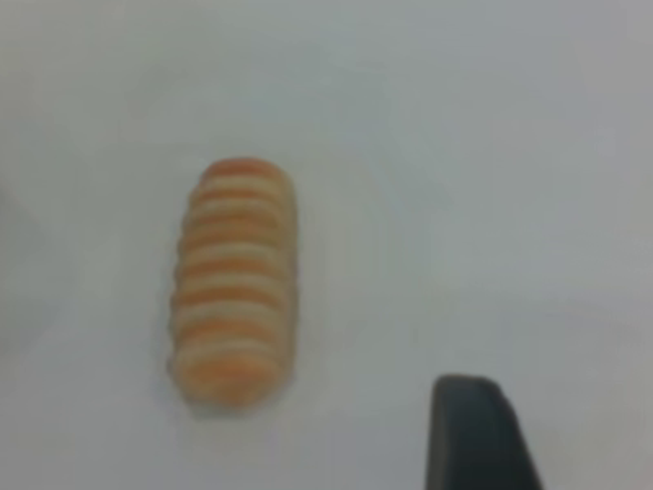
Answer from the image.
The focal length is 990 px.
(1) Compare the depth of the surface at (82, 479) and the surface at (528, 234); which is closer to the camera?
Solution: Should be the surface at (82, 479).
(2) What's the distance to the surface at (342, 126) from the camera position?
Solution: Somewhere near 61.1 cm.
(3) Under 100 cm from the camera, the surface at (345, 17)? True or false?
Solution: True
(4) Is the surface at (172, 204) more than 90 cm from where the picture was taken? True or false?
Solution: False
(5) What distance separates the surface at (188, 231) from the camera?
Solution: Looks like 52.7 cm.
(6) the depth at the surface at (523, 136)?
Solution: Somewhere near 59.8 cm.
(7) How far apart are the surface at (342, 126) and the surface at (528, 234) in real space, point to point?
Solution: Straight line: 13.3 cm.
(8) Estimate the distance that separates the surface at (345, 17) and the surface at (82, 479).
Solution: That's roughly 35.7 cm.
